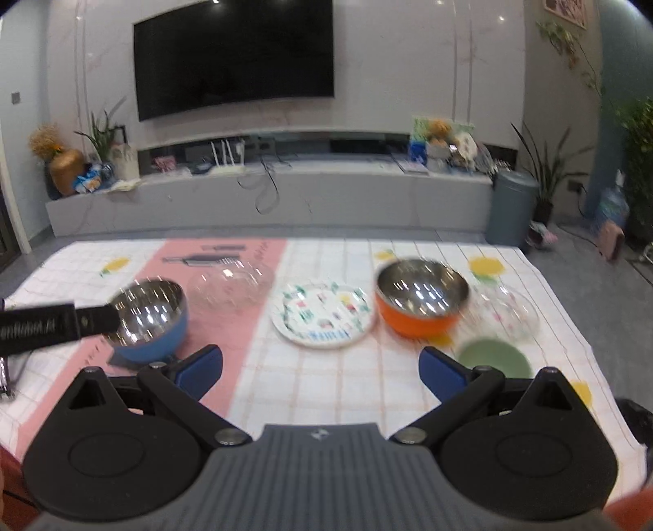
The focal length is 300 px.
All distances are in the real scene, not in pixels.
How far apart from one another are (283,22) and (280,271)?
56.47 inches

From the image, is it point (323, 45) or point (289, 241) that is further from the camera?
point (323, 45)

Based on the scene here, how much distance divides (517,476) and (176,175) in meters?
1.910

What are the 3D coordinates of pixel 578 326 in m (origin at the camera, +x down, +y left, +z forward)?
(0.201, -1.024, 0.885)

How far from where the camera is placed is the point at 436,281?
40.4cm

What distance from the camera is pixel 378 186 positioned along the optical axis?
58.61 inches

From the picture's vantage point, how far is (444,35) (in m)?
1.189

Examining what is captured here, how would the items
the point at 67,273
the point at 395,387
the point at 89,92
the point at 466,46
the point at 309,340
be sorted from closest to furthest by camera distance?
the point at 395,387
the point at 309,340
the point at 67,273
the point at 466,46
the point at 89,92

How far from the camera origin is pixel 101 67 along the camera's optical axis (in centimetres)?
129.3

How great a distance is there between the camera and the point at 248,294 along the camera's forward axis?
0.476m

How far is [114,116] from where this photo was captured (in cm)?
150.6

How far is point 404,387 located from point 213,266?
391 millimetres

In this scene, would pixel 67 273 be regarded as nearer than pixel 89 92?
Yes

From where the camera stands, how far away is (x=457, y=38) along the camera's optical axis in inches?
46.58

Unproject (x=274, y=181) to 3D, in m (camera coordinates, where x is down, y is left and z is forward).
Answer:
(-0.477, 0.237, 1.493)

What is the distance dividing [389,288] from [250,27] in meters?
1.582

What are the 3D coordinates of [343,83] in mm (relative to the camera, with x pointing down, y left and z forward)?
(-1029, -117, 1418)

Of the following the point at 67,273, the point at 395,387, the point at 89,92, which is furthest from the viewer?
the point at 89,92

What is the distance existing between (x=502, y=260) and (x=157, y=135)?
1.966 m

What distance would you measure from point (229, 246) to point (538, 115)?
192.0 cm

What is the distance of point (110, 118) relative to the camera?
1514 millimetres

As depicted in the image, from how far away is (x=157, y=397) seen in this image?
6.9cm

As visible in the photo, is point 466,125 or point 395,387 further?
point 466,125
